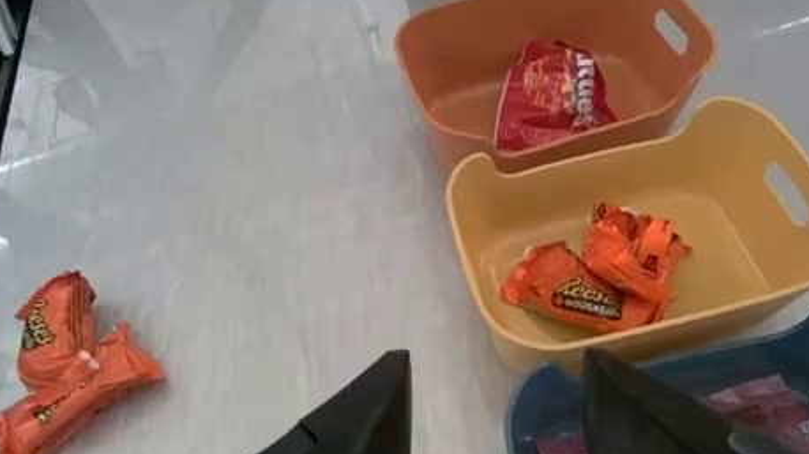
Input: If the gripper swept sideways toward the red pack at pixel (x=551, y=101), which of its sides, right or left, would the gripper reach first, as seen from the camera?
[1] left
[2] right
Output: 1
Input: Turning the photo upside down by spinning it 180 degrees, on which side would the red pack appear, right or left?
[1] right
[2] left
Output: 2
